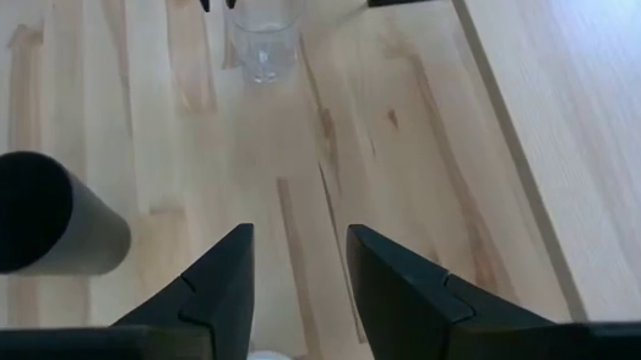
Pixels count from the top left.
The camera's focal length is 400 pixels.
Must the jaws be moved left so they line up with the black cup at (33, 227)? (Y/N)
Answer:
Y.
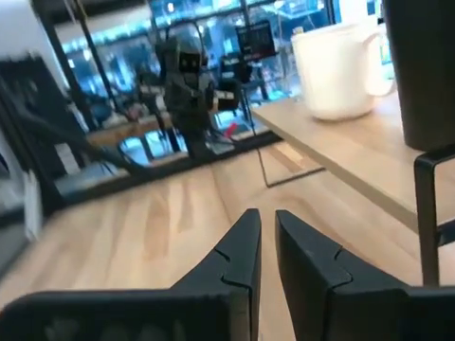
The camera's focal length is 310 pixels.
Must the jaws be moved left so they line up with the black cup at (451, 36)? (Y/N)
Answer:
N.
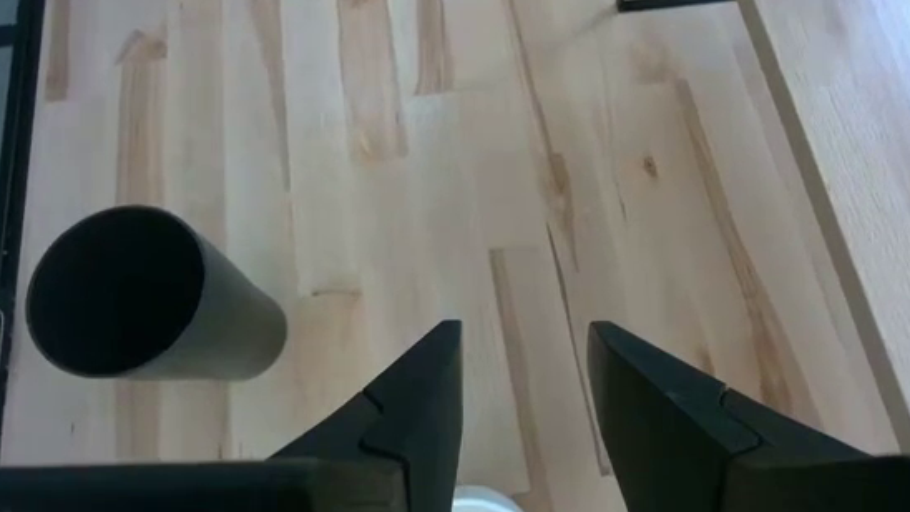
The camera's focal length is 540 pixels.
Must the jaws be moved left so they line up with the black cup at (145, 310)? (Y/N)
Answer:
Y.
